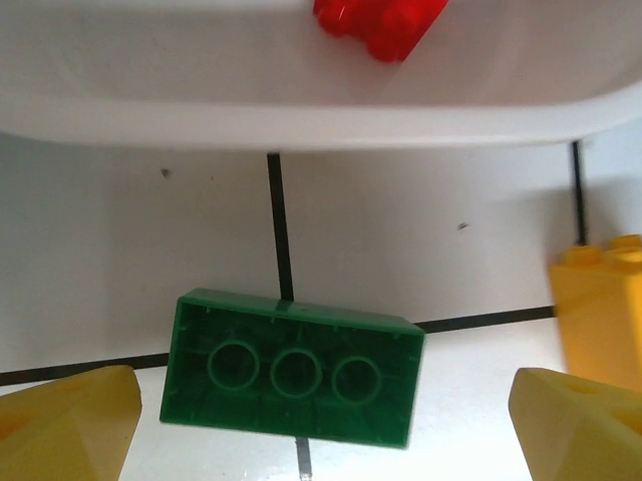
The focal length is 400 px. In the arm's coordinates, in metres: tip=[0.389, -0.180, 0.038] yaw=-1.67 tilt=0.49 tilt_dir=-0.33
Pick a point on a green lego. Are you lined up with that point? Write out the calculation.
Green lego: at (291, 370)
Where the gripper would land: (320, 373)
Offset right in the picture ≈ -0.008 m
Offset up in the picture ≈ 0.000 m
Picture right, in the arm's axes = (cos(yaw), sin(yaw)) = (cos(-1.67), sin(-1.67)) = (-0.099, -0.995)
Picture up, in the arm's axes = (-sin(yaw), cos(yaw)) = (0.995, -0.099)
Move = offset right · picture right + offset up · picture up = -0.008 · (-0.099, -0.995) + 0.000 · (0.995, -0.099) = (0.001, 0.008) m
Target = tip + move = (0.389, -0.180) + (0.001, 0.008) = (0.390, -0.172) m
Distance to move = √(0.001² + 0.008²) = 0.008 m
Lined up (within 0.02 m)? 0.008 < 0.02, so yes
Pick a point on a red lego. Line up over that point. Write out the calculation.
Red lego: at (382, 20)
Where the gripper would land: (320, 373)
Offset right in the picture ≈ 0.015 m
Offset up in the picture ≈ 0.092 m
Picture right, in the arm's axes = (cos(yaw), sin(yaw)) = (cos(-1.67), sin(-1.67)) = (-0.099, -0.995)
Picture up, in the arm's axes = (-sin(yaw), cos(yaw)) = (0.995, -0.099)
Move = offset right · picture right + offset up · picture up = 0.015 · (-0.099, -0.995) + 0.092 · (0.995, -0.099) = (0.090, -0.024) m
Target = tip + move = (0.389, -0.180) + (0.090, -0.024) = (0.479, -0.204) m
Distance to move = √(0.090² + (-0.024)²) = 0.093 m
Lined up to begin with (within 0.02 m)? 0.093 ≥ 0.02, so no
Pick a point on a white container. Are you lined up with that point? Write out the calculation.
White container: at (301, 110)
Where the gripper would land: (320, 373)
Offset right in the picture ≈ -0.008 m
Offset up in the picture ≈ 0.053 m
Picture right, in the arm's axes = (cos(yaw), sin(yaw)) = (cos(-1.67), sin(-1.67)) = (-0.099, -0.995)
Picture up, in the arm's axes = (-sin(yaw), cos(yaw)) = (0.995, -0.099)
Move = offset right · picture right + offset up · picture up = -0.008 · (-0.099, -0.995) + 0.053 · (0.995, -0.099) = (0.054, 0.003) m
Target = tip + move = (0.389, -0.180) + (0.054, 0.003) = (0.443, -0.177) m
Distance to move = √(0.054² + 0.003²) = 0.054 m
Lined up (within 0.02 m)? 0.054 ≥ 0.02, so no
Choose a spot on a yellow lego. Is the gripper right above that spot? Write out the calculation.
Yellow lego: at (603, 301)
Where the gripper would land: (320, 373)
Offset right in the picture ≈ 0.079 m
Offset up in the picture ≈ 0.019 m
Picture right, in the arm's axes = (cos(yaw), sin(yaw)) = (cos(-1.67), sin(-1.67)) = (-0.099, -0.995)
Picture up, in the arm's axes = (-sin(yaw), cos(yaw)) = (0.995, -0.099)
Move = offset right · picture right + offset up · picture up = 0.079 · (-0.099, -0.995) + 0.019 · (0.995, -0.099) = (0.011, -0.080) m
Target = tip + move = (0.389, -0.180) + (0.011, -0.080) = (0.400, -0.260) m
Distance to move = √(0.011² + (-0.080)²) = 0.081 m
Lined up (within 0.02 m)? 0.081 ≥ 0.02, so no
